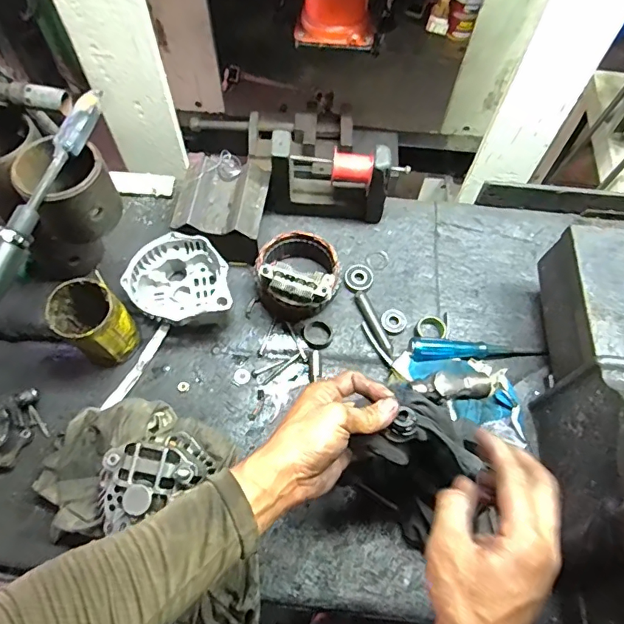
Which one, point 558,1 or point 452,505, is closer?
point 452,505

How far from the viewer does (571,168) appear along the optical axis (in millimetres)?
1081

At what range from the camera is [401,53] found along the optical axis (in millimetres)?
2133

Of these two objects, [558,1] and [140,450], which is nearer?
[140,450]

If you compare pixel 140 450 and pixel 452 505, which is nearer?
pixel 452 505

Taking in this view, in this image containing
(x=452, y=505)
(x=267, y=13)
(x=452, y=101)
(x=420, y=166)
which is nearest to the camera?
(x=452, y=505)

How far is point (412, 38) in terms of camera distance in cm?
210.9

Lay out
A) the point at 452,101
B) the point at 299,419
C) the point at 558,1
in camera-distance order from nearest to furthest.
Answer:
the point at 299,419 → the point at 558,1 → the point at 452,101

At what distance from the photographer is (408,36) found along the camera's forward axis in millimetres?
2109

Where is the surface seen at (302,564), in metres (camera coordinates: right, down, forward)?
(-0.011, 0.287, 0.541)

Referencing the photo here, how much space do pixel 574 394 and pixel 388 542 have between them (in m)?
0.26

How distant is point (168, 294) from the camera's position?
0.67 meters

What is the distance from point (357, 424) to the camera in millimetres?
405

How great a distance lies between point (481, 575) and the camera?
30.1 cm

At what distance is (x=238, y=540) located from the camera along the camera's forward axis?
0.36 metres

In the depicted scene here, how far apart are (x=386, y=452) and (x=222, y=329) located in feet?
1.06

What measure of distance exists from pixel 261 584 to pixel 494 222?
24.23 inches

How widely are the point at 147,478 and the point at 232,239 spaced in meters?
0.33

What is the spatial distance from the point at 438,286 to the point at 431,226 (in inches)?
4.15

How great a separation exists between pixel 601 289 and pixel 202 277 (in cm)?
50.8

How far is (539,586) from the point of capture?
0.30m

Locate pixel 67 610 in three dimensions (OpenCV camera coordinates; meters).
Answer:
(-0.158, 0.193, 0.308)

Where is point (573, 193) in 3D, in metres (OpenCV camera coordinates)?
(0.401, -0.182, 0.730)
